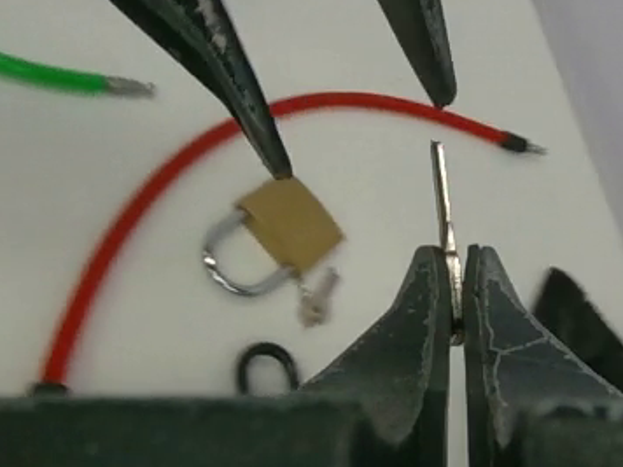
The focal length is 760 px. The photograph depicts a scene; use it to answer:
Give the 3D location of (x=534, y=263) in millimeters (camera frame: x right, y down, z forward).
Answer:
(202, 28, 663)

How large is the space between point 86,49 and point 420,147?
275mm

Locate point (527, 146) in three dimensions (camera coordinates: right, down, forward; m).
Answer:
(0.212, -0.085, 0.715)

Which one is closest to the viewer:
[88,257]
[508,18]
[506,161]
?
[88,257]

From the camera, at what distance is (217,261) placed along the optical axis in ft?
1.697

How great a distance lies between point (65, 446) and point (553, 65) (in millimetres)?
865

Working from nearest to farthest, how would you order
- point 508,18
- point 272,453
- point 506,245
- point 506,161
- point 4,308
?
point 272,453, point 4,308, point 506,245, point 506,161, point 508,18

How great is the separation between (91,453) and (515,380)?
54mm

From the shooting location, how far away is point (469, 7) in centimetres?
79.1

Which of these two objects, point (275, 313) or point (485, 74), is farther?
point (485, 74)

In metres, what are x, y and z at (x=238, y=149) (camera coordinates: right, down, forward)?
(-0.049, -0.061, 0.564)

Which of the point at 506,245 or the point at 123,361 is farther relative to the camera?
the point at 506,245

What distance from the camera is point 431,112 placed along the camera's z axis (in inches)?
26.47

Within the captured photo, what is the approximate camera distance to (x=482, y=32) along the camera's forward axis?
0.784 metres

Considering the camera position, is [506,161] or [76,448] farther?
[506,161]

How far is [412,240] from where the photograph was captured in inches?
23.80

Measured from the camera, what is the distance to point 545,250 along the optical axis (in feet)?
2.220

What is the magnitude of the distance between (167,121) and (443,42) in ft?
1.214

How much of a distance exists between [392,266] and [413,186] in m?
0.084

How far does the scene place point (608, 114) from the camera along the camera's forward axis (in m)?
0.797

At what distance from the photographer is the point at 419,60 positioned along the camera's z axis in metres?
0.213

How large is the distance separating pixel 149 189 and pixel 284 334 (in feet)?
0.418

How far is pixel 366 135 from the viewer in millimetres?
632
